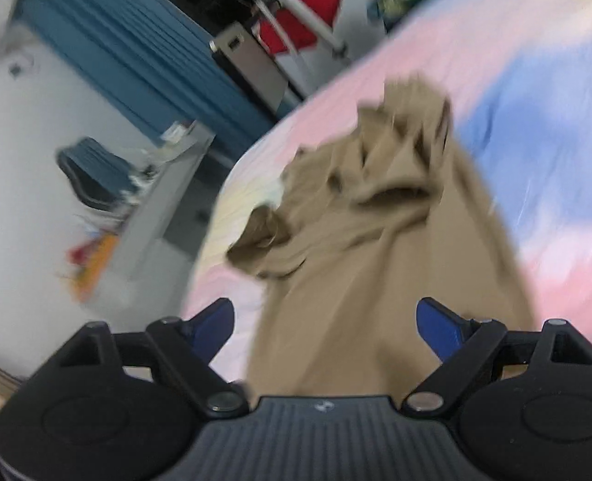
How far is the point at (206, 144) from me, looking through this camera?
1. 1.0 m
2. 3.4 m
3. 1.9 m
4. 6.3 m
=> 3
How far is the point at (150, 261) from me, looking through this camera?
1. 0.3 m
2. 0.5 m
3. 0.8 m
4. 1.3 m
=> 4
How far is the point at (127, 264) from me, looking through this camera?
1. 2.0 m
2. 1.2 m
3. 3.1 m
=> 2
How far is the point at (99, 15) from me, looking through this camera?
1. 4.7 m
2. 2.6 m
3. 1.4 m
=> 3
